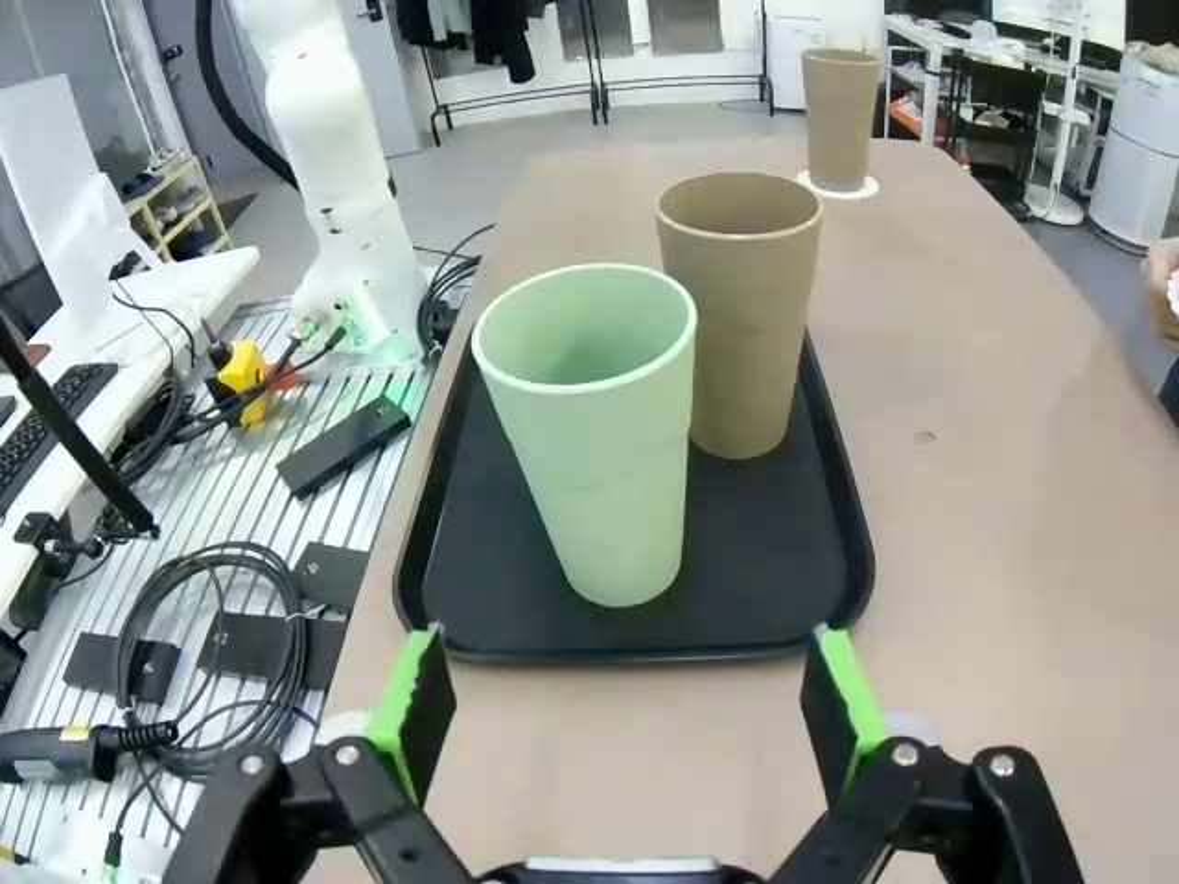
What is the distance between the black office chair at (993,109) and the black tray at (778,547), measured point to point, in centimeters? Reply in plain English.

roughly 292.6 cm

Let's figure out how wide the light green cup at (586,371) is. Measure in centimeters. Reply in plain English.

Around 7.1 cm across.

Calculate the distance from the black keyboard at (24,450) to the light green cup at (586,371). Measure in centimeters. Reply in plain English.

I get 85.7 cm.

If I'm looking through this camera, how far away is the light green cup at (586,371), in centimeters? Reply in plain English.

The camera is 30.8 cm from the light green cup at (586,371).

